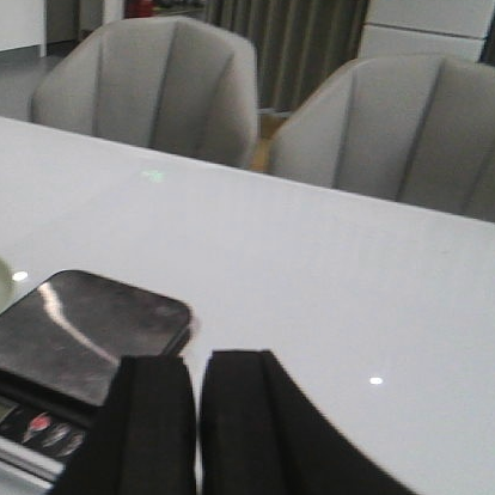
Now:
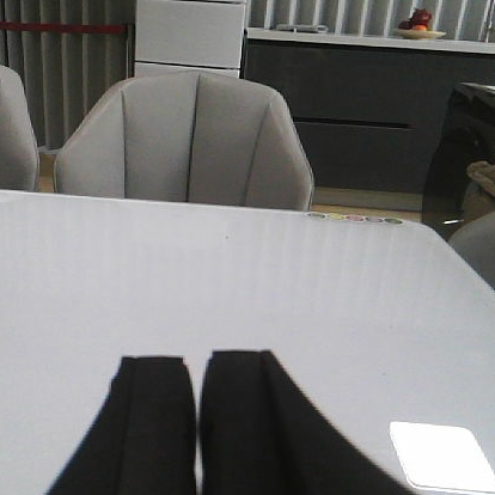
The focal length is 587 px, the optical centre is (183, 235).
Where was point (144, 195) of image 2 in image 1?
[355, 183]
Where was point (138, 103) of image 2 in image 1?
[368, 86]
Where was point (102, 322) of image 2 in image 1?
[304, 327]
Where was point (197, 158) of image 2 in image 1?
[423, 151]
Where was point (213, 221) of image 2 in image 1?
[432, 231]
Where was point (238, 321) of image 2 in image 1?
[448, 356]
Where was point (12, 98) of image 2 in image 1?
[242, 70]
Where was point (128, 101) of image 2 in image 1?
[358, 83]
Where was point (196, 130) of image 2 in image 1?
[427, 121]
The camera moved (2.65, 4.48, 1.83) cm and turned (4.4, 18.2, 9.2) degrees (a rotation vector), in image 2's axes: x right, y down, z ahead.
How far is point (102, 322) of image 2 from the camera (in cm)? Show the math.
Same point in image 1: (304, 327)
Lens distortion: small
Without the rotation = (304, 327) rotated by (-4.4, -18.2, -9.2) degrees = (133, 366)
Parallax in y = 366 - 322 = 44 px
Pixels from centre = 366 - 235 = 131 px
Depth = (focal length * move down - pixels from centre * move ahead) / parallax = (587 * 4.48 - 131 * 1.83) / 44 = (2629.76 - 239.73) / 44 = 2390.03 / 44 = 54.3 cm
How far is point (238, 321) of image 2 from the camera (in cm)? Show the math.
Same point in image 1: (448, 356)
Lens distortion: small
Without the rotation = (448, 356) rotated by (-4.4, -18.2, -9.2) degrees = (266, 364)
Parallax in y = 364 - 321 = 43 px
Pixels from centre = 364 - 235 = 129 px
Depth = (focal length * move down - pixels from centre * move ahead) / parallax = (587 * 4.48 - 129 * 1.83) / 43 = (2629.76 - 236.07) / 43 = 2393.69 / 43 = 55.7 cm
